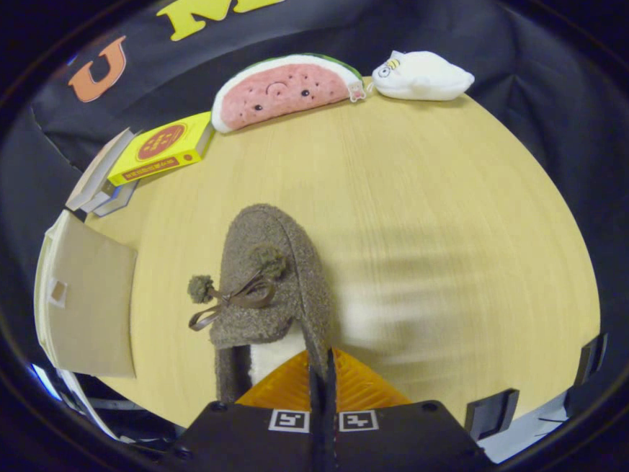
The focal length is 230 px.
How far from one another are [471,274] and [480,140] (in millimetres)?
277

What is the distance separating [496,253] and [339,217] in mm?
182

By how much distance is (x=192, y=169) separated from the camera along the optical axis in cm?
40.3

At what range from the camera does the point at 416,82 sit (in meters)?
0.289

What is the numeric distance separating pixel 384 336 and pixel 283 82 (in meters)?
0.470

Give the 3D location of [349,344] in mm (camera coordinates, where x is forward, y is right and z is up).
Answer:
(190, 31, -114)

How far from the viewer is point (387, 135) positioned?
326 mm

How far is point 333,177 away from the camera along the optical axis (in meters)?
0.296

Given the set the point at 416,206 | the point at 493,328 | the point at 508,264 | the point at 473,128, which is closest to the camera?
the point at 493,328

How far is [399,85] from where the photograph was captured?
0.317 metres

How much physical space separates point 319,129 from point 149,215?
1.209 ft

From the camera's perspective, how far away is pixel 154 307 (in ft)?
0.853

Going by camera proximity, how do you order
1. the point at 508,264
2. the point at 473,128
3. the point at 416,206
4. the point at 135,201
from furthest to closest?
1. the point at 135,201
2. the point at 473,128
3. the point at 416,206
4. the point at 508,264

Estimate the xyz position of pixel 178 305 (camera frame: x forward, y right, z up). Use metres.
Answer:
(0.252, -0.180, -0.100)

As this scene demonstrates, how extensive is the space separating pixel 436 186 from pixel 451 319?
17.8cm

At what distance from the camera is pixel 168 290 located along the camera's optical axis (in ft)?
0.876

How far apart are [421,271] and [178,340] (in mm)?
302

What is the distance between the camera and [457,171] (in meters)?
0.257

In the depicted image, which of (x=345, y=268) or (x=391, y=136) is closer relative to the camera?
(x=345, y=268)

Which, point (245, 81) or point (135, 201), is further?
point (135, 201)

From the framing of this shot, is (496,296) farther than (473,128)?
No

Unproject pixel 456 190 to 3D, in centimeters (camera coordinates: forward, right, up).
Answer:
(24.1, 17.2, 6.6)

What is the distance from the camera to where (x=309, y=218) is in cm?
27.0
